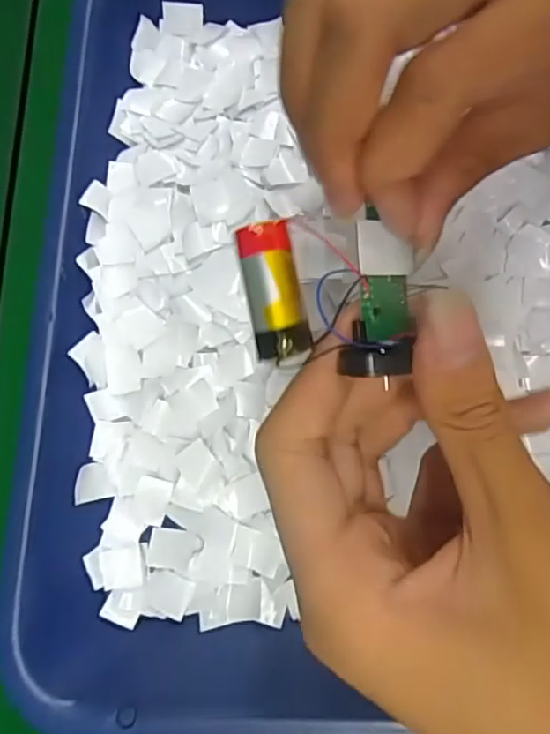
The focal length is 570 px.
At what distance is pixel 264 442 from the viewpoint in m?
0.154

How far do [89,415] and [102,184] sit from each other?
0.103 metres

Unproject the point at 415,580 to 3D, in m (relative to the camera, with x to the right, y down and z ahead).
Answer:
(0.033, 0.046, 0.139)

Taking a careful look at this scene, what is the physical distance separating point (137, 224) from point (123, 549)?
13.8cm

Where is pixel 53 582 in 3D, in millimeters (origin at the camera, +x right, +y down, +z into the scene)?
(-85, 79, 254)

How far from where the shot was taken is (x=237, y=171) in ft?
0.811

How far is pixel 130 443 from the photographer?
10.39 inches

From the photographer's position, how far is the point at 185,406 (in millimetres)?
263

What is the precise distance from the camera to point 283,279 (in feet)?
0.482

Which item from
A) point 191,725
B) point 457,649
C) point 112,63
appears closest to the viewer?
point 457,649

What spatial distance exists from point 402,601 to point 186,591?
0.149 m

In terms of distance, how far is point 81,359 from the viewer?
9.95 inches

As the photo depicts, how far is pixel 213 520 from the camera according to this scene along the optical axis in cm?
26.4

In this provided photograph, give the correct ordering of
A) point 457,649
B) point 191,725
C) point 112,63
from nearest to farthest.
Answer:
point 457,649
point 191,725
point 112,63

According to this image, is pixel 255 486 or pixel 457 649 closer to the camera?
pixel 457 649

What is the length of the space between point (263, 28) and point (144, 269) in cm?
14.2

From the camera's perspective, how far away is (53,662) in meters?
0.248

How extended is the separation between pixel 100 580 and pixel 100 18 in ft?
0.828

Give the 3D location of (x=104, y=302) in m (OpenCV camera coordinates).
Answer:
(-0.073, -0.031, 0.255)

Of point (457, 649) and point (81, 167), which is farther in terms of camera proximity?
point (81, 167)

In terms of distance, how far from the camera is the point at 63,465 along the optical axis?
25.3 centimetres

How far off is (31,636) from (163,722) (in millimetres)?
58
